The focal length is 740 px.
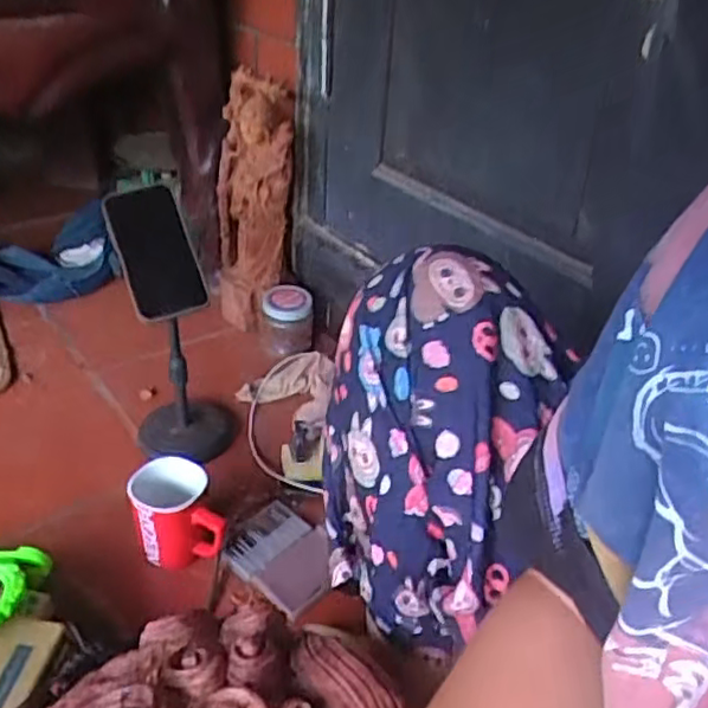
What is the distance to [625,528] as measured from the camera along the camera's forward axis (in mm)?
267

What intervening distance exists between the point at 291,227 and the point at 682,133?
55.7cm

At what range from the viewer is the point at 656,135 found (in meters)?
0.642

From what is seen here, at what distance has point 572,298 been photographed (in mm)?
739

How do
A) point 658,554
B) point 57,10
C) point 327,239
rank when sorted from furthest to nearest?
point 327,239 > point 57,10 > point 658,554

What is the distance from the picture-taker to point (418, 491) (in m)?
0.471

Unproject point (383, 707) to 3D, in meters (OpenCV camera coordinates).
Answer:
(0.017, 0.209, 0.441)

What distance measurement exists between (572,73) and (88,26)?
571 millimetres

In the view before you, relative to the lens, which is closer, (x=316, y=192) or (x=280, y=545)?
(x=280, y=545)

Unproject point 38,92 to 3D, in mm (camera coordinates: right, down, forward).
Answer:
(-437, -361, 1030)

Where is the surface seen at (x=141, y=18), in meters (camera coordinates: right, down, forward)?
(-0.227, -0.358, 0.794)

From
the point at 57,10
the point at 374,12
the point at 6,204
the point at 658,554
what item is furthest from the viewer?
the point at 6,204

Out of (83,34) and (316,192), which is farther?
(316,192)

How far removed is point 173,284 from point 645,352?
623mm

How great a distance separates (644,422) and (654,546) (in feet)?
0.139

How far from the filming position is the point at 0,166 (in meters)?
1.237

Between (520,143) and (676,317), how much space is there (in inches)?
32.05

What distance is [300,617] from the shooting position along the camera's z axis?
0.716 meters

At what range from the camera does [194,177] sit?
106.5 centimetres

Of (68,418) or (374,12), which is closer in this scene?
(374,12)

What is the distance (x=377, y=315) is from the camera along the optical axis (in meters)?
0.473

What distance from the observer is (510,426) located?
437mm

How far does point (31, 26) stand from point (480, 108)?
1.736ft
